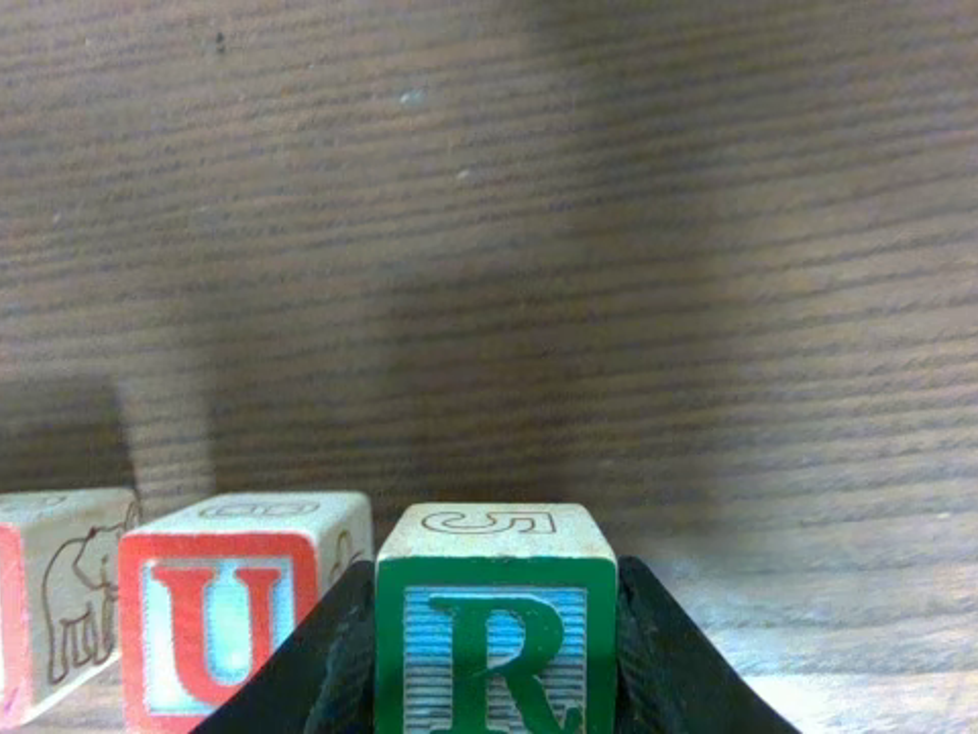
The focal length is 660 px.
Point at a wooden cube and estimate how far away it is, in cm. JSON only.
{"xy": [498, 571], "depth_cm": 7.8}
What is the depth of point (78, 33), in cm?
12.7
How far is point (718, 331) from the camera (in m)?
0.12
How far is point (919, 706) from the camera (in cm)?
11.4
